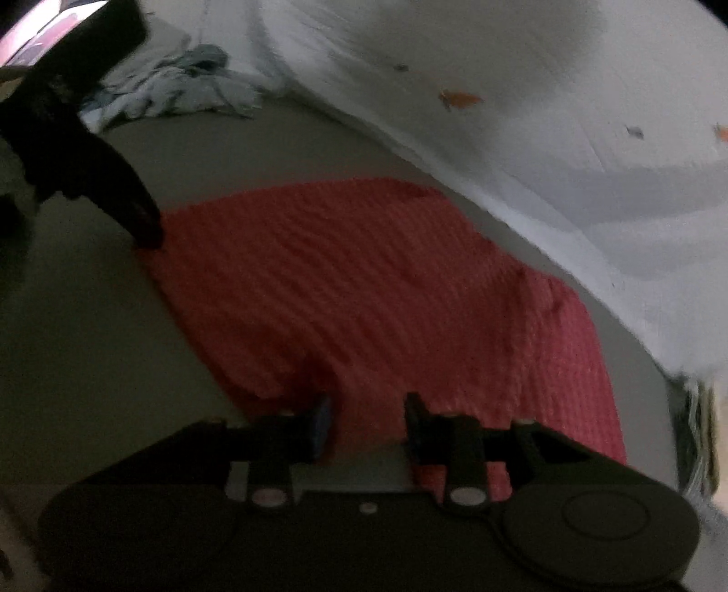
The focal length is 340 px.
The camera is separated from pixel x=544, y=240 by 503 mm.
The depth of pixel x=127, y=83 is 277 mm.
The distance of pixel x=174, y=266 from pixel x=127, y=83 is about 330 mm.
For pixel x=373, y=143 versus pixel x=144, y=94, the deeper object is pixel x=373, y=143.
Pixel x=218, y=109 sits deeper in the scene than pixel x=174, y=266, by 173 mm.
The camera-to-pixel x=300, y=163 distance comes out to 387 mm.
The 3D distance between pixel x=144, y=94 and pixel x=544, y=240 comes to 645 mm.
